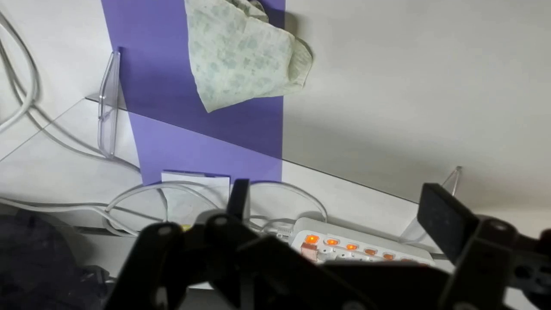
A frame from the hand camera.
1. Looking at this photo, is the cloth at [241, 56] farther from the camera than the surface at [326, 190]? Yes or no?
No
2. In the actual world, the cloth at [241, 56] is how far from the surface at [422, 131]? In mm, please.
The distance is about 335 mm.
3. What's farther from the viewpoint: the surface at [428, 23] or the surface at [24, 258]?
The surface at [24, 258] is farther.
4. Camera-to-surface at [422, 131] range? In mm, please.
548 mm from the camera.
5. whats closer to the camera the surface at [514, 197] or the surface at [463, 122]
The surface at [463, 122] is closer to the camera.
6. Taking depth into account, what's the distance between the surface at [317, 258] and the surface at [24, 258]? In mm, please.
564 mm or so.
